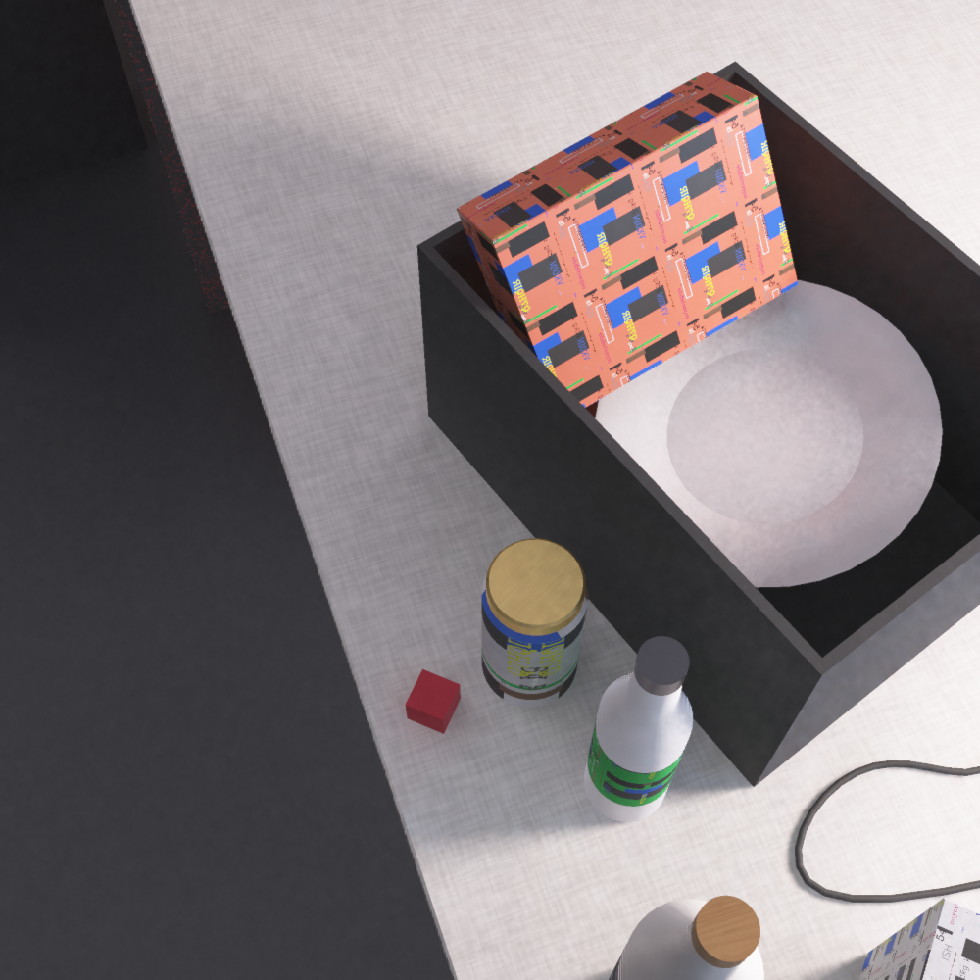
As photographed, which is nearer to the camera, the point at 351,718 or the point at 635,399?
the point at 635,399

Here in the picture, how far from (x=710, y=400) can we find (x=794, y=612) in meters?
0.179

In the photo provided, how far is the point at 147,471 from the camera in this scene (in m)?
2.042

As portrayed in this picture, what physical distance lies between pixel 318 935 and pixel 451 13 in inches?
44.84

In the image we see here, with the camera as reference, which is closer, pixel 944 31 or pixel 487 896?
pixel 487 896

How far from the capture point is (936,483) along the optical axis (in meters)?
1.072

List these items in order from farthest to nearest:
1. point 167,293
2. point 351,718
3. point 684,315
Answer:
point 167,293, point 351,718, point 684,315

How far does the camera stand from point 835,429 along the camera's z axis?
96.0 centimetres

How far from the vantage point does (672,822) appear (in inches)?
36.90

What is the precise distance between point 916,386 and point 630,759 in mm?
352

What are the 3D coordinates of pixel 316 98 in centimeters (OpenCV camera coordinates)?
(-17.0, -38.4, 128.6)

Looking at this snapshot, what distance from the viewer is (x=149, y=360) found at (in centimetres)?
214.5

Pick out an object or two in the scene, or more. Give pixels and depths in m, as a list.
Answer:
- box (637, 237): 0.890 m
- bottle (640, 733): 0.801 m

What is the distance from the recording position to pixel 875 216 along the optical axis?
957 mm

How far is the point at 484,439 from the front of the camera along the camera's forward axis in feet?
3.346

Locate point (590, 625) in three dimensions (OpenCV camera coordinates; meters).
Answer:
(0.077, 0.105, 1.012)

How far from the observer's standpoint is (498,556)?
87.8 centimetres

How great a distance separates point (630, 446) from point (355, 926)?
0.988m
